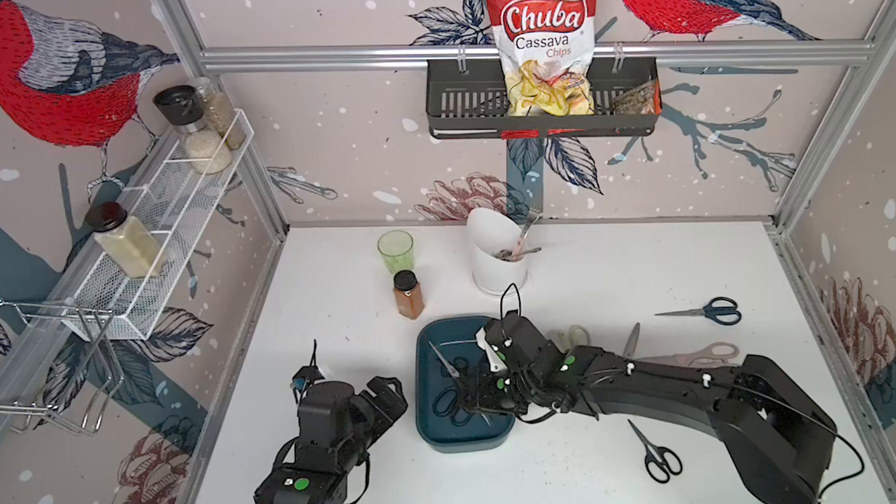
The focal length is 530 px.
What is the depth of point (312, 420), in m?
0.62
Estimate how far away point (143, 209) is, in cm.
77.7
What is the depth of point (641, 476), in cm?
86.7
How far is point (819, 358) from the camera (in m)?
1.00
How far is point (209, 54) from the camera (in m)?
0.94
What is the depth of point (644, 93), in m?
0.89
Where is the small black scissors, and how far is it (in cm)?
(462, 401), 84.6 cm
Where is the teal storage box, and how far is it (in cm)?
(443, 345), 100.6 cm
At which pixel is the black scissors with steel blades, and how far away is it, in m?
(633, 342), 1.024 m
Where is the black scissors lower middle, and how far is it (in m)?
(463, 404), 0.845 m
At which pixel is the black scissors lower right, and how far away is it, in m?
(661, 462), 0.870 m
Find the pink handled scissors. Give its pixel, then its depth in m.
(713, 354), 1.000 m
